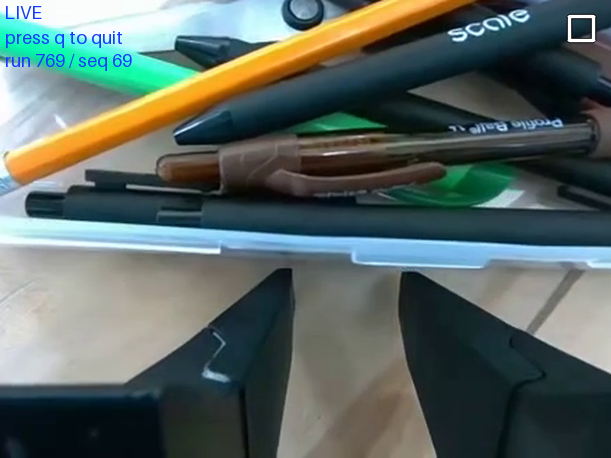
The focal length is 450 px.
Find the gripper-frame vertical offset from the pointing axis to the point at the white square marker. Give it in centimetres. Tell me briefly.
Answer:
5.9 cm up.
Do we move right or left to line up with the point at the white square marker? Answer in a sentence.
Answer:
Pretty sure it's right.
